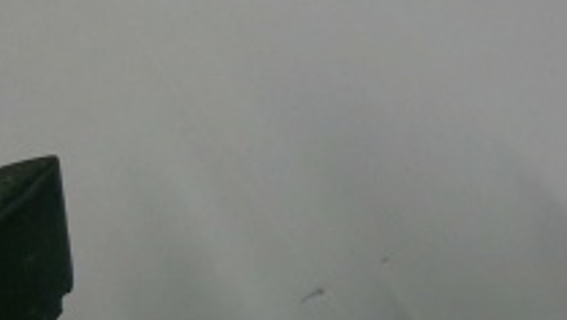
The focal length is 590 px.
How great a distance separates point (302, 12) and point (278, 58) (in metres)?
0.02

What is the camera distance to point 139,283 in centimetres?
14.2

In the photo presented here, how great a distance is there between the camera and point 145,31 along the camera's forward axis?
181 millimetres

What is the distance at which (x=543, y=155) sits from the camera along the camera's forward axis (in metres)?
0.16

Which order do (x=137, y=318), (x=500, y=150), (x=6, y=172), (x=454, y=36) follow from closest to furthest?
(x=6, y=172) < (x=137, y=318) < (x=500, y=150) < (x=454, y=36)

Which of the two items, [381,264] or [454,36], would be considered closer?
[381,264]

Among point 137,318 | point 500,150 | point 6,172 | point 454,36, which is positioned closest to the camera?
point 6,172

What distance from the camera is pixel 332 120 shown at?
0.17 m

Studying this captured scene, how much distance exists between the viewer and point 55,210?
8.7 cm

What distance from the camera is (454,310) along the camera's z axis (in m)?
0.14

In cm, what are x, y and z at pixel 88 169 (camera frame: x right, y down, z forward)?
(-5.1, 0.2, 15.7)

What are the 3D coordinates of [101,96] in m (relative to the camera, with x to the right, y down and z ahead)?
(-0.052, -0.018, 0.169)

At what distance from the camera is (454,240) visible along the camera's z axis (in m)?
0.15

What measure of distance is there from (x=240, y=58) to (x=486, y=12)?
81 millimetres

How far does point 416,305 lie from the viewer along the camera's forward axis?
0.454 ft

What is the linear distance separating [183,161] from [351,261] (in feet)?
0.17

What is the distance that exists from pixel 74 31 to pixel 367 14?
0.298 feet

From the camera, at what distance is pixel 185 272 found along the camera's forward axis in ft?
0.47

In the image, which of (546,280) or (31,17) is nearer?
(546,280)

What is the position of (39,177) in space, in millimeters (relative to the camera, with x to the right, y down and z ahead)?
(-34, 2, 82)

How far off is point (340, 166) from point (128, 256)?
58 mm

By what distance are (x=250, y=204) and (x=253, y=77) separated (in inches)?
1.62

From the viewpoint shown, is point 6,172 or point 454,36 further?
point 454,36
